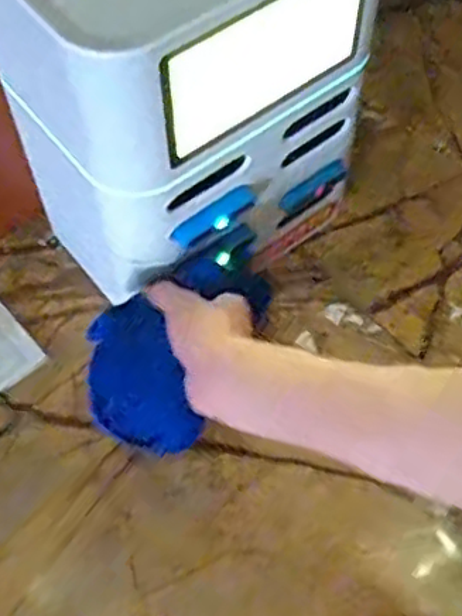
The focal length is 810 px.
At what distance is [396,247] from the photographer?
28.84 inches

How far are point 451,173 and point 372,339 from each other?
0.657ft

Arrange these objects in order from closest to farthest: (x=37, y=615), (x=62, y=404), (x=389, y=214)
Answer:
1. (x=37, y=615)
2. (x=62, y=404)
3. (x=389, y=214)

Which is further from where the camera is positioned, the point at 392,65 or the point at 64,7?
the point at 392,65

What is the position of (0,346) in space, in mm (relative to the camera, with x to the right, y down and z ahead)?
(-190, 31, 687)

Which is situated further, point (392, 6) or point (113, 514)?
point (392, 6)

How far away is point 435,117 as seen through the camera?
798 millimetres

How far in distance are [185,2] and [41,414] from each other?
35.0 centimetres

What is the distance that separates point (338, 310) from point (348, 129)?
0.529 feet

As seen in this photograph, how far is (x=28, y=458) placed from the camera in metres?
0.65

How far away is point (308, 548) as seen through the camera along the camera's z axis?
62.4 cm

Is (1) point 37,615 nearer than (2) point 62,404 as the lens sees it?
Yes

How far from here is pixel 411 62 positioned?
2.660 ft

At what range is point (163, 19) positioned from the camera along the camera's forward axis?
1.553 ft

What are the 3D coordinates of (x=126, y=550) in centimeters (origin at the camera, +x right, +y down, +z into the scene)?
(-7.7, 18.0, 62.5)

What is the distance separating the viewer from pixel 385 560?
0.61 metres

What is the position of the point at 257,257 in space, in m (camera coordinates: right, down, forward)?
(0.024, -0.045, 0.717)

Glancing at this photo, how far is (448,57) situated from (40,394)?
525mm

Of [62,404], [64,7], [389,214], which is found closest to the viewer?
[64,7]

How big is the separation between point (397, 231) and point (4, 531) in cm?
41.5

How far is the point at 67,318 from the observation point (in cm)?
71.5

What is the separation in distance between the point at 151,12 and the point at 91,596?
1.349ft

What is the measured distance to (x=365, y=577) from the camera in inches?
24.05
